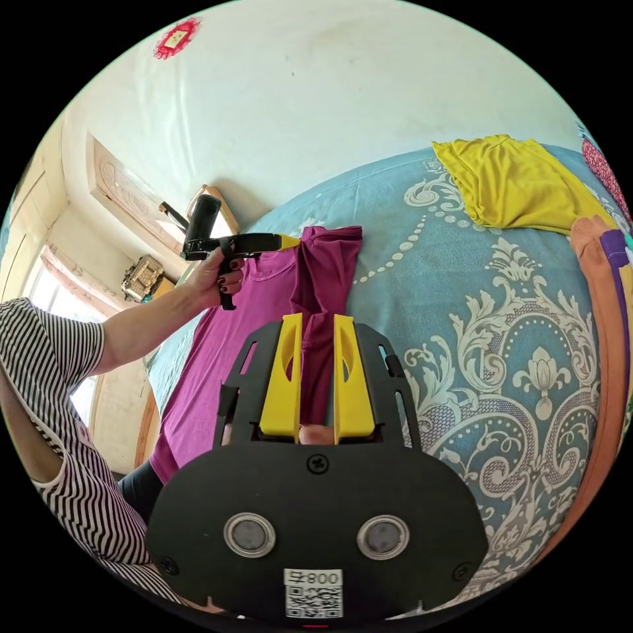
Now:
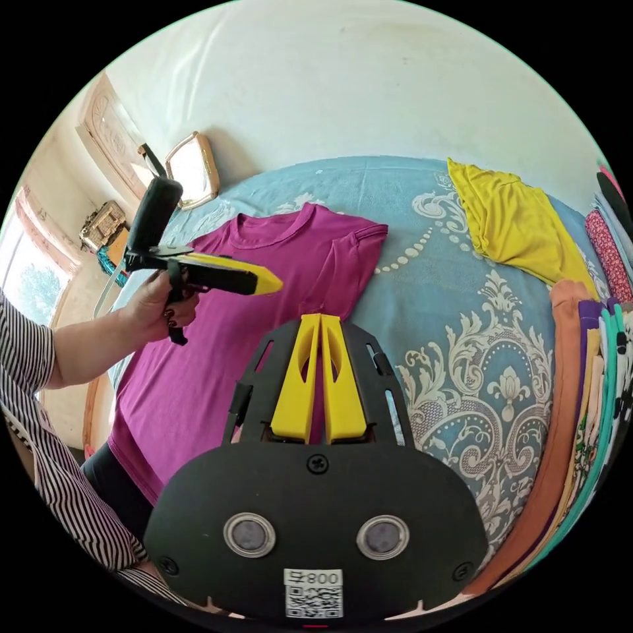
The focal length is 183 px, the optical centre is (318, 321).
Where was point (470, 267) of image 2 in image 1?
[472, 242]
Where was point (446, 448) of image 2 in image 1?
[461, 461]
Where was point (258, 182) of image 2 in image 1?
[271, 219]
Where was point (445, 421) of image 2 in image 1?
[458, 428]
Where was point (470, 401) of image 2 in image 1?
[491, 400]
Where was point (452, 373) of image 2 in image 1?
[464, 368]
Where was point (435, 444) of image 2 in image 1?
[447, 457]
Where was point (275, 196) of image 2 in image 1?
[284, 227]
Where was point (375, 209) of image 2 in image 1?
[369, 215]
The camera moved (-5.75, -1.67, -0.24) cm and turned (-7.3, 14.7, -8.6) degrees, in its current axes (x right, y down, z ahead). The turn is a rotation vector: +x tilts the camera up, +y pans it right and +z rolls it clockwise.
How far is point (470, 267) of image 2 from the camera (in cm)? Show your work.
In image 1: (472, 242)
Lens distortion: too large to triangulate
Depth by eye ≈ 19.5 cm
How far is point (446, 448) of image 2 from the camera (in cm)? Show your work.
In image 1: (461, 461)
Lens distortion: too large to triangulate
Depth by eye ≈ 12.3 cm
